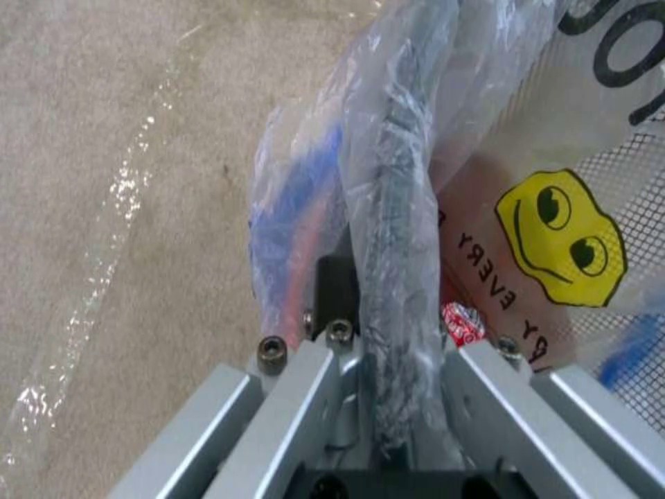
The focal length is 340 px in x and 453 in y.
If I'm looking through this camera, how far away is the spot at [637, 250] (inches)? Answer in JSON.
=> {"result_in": 6.8}
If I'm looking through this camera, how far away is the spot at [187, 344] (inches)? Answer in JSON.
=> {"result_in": 15.2}
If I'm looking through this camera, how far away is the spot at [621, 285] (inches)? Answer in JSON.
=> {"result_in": 7.2}
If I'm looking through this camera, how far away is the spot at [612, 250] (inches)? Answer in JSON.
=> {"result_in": 7.1}
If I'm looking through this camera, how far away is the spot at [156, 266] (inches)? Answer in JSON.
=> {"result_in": 16.1}
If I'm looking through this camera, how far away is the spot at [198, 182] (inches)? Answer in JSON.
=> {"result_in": 17.9}
